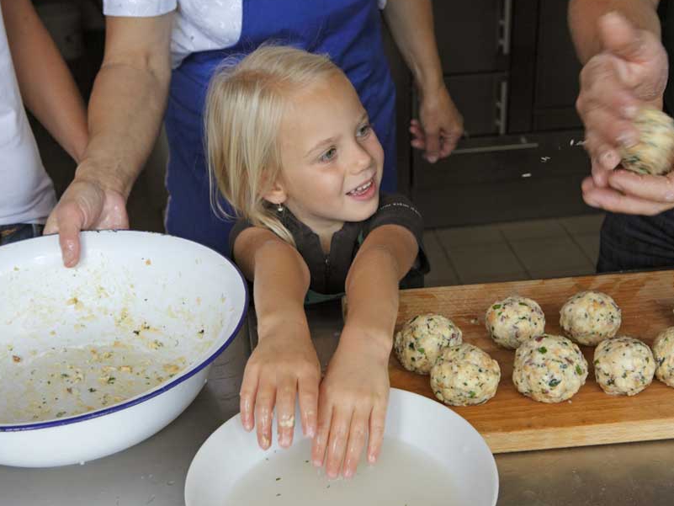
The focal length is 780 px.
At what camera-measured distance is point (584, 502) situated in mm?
876

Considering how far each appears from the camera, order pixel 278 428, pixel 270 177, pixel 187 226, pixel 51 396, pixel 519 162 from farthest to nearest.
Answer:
pixel 519 162 → pixel 187 226 → pixel 270 177 → pixel 51 396 → pixel 278 428

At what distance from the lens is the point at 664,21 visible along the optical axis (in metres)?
1.47

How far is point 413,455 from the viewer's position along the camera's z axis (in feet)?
3.02

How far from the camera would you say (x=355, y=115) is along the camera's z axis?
1328 millimetres

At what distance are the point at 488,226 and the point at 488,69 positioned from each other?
28.3 inches

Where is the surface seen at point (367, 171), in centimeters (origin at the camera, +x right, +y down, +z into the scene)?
(5, -14, 133)

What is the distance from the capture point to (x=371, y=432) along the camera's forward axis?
876 mm

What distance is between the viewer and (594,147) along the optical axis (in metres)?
1.05

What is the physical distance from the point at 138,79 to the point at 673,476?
1.06 meters

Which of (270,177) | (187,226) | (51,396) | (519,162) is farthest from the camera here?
(519,162)

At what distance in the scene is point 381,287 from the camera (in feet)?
3.66

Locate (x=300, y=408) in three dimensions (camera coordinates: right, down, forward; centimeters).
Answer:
(-4, 18, 88)

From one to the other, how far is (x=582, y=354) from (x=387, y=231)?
1.33ft

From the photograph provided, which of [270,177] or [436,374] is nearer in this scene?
[436,374]

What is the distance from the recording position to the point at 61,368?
1.12 m

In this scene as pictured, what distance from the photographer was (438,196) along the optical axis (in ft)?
11.1

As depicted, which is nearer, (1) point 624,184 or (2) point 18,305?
(1) point 624,184

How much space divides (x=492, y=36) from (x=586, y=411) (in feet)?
7.78

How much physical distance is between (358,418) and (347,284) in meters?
0.32

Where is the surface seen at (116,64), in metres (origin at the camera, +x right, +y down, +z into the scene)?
(-0.40, -0.34, 1.41)

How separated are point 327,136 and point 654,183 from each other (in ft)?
1.76

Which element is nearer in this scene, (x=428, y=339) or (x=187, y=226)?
(x=428, y=339)
